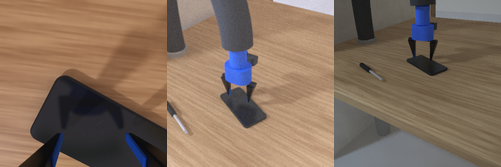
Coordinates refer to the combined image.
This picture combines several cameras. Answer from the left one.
How far away does the spot at pixel (92, 126) sit from the point where this was shot? -> 10.0cm
How far away does the phone at pixel (98, 127) sit from the point where this was shot? -> 10.0cm
How far away does the spot at pixel (83, 75) sit from the point where this was shot? -> 10.1cm
How far away does the spot at pixel (57, 22) sit from the point where this was shot? -> 9.4cm
How far away does the spot at pixel (106, 157) sit from the point where this was shot? -> 10.5cm
How far away does the spot at pixel (88, 68) sit from the point where this was shot? -> 10.0cm
Compute the depth of the spot at pixel (22, 145) in camera coordinates. -> 11.1cm
